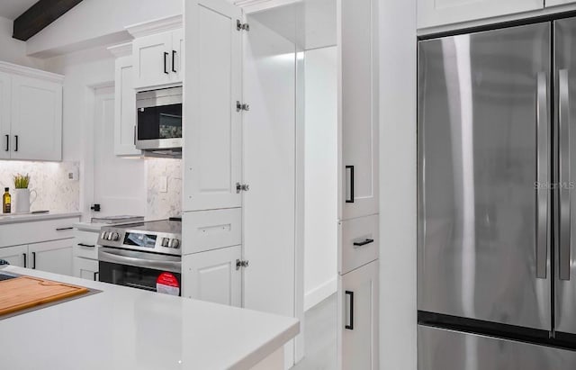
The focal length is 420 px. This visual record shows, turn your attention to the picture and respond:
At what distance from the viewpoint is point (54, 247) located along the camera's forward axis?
402cm

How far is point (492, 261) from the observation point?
6.09 ft

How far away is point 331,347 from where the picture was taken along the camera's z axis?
337cm

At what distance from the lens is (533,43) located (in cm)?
178

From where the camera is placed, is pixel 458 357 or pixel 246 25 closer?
pixel 458 357

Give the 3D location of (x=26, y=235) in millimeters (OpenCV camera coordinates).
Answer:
(-2379, 459, 3787)

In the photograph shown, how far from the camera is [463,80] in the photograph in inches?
75.3

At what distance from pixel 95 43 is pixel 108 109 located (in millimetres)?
646

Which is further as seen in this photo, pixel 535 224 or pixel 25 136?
pixel 25 136

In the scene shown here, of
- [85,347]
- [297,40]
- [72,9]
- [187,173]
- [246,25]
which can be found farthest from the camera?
[72,9]

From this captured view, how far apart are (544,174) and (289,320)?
4.24ft

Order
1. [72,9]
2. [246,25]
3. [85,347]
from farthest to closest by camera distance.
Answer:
[72,9] > [246,25] > [85,347]

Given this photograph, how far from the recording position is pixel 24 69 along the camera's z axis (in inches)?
163

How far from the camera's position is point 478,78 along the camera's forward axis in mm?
1885

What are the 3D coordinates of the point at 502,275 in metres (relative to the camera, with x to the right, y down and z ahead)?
(0.95, 0.40, 1.84)

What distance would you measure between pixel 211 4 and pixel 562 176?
1.96m

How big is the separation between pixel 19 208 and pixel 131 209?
1.18 metres

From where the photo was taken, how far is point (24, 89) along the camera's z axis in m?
4.16

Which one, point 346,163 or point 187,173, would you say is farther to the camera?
point 187,173

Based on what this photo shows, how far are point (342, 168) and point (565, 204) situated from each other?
3.01 feet

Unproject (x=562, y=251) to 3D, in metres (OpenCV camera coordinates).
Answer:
(1.12, 0.27, 1.70)

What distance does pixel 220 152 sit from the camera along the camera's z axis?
244cm

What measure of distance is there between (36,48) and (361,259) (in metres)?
4.29
